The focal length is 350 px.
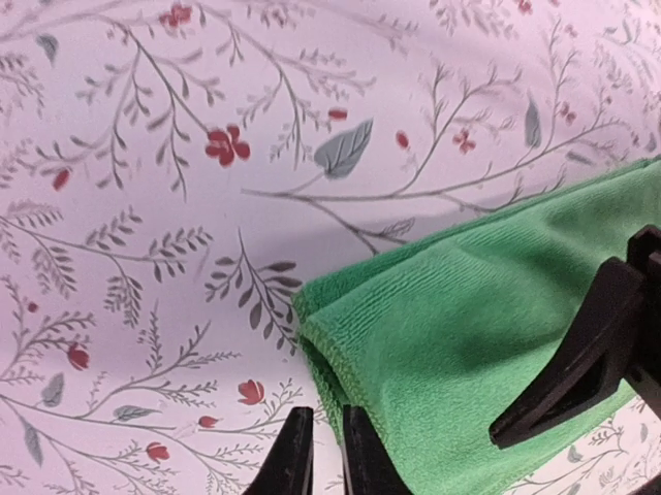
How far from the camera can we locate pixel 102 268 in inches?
5.06

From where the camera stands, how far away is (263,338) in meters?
0.139

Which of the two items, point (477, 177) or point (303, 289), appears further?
point (477, 177)

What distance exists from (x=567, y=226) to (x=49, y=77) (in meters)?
0.271

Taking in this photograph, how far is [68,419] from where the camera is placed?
0.122m

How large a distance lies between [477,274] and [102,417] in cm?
17.9

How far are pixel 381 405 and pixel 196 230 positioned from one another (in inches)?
3.98

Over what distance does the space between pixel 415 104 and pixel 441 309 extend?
9.3cm

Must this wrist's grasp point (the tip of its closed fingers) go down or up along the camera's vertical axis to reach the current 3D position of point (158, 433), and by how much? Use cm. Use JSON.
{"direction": "down", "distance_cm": 3.4}

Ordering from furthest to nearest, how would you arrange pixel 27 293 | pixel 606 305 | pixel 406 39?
pixel 406 39
pixel 27 293
pixel 606 305

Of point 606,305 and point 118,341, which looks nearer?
point 606,305

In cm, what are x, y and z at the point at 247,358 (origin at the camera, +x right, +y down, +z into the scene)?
(-3.3, 4.8, 13.8)

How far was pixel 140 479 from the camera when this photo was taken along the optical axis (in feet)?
0.417

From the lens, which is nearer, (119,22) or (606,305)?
(606,305)

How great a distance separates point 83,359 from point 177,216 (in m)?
0.080

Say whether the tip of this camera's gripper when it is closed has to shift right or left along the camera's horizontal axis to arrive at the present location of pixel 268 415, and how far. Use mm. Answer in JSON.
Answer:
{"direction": "left", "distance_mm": 26}

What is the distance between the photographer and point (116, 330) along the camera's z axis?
129mm

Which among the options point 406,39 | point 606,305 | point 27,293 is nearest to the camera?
point 606,305

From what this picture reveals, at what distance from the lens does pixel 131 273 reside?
0.429 ft

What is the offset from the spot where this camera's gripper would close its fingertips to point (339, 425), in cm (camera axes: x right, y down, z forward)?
(0.4, 2.0, 3.2)

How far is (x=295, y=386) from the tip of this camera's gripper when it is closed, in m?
0.050

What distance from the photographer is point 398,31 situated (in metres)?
0.152

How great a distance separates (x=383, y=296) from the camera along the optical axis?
12.1 centimetres

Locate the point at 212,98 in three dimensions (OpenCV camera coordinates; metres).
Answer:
(-0.049, -0.062, 0.137)

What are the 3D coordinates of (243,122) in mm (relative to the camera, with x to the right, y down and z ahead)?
(-35, -51, 140)

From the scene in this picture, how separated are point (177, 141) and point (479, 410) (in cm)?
17.9

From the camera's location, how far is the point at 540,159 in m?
0.165
